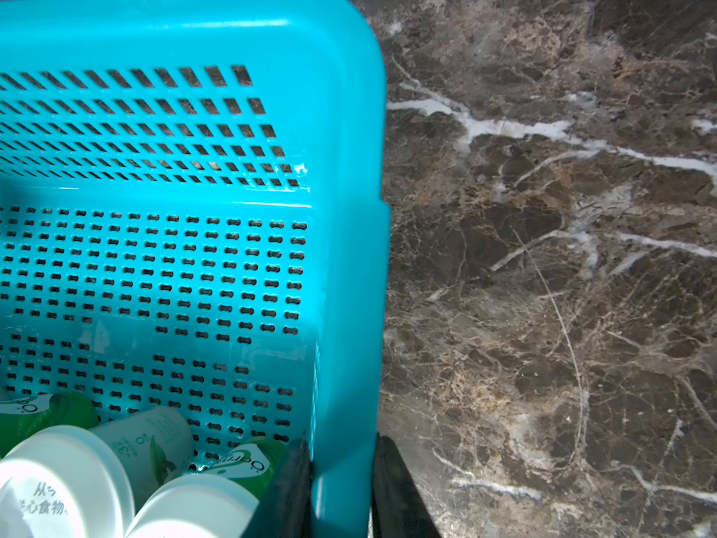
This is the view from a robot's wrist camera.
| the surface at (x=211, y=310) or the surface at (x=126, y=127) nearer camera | The surface at (x=126, y=127) |
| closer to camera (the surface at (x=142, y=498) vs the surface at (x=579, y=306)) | The surface at (x=142, y=498) |
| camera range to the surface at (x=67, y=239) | 7.7 inches |
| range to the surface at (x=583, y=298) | 7.1 inches |
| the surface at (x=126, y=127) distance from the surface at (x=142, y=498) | 6.4 inches |
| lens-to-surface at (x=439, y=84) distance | 7.7 inches |
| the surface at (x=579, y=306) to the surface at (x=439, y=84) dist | 5.8 inches |
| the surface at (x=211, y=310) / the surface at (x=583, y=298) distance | 8.7 inches |
